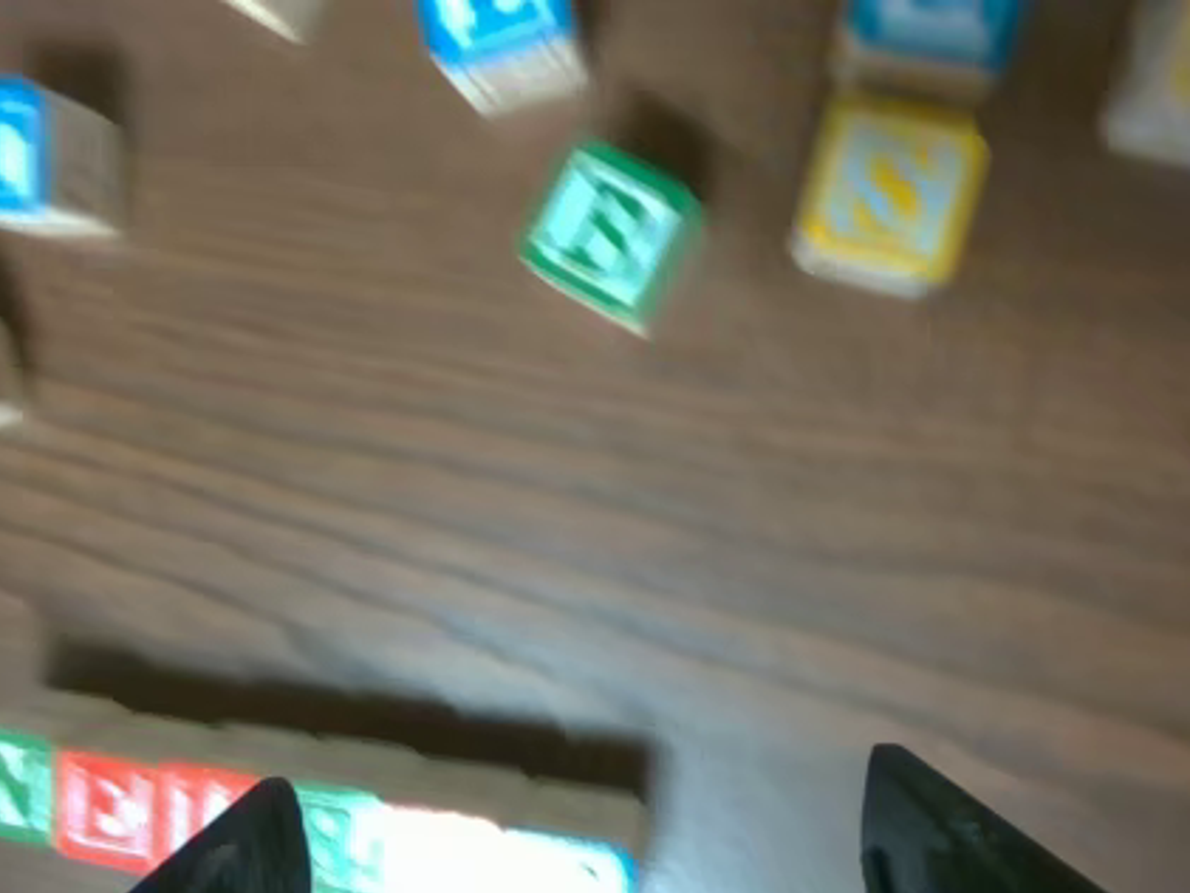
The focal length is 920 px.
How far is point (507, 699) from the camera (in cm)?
24.5
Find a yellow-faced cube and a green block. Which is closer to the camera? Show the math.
Yellow-faced cube: pixel (900, 154), depth ~ 18.6 cm
Green block: pixel (4, 758), depth ~ 24.1 cm
Comparison: 18.6 < 24.1
Answer: yellow-faced cube
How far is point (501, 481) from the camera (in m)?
0.24
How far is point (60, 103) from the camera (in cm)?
22.6
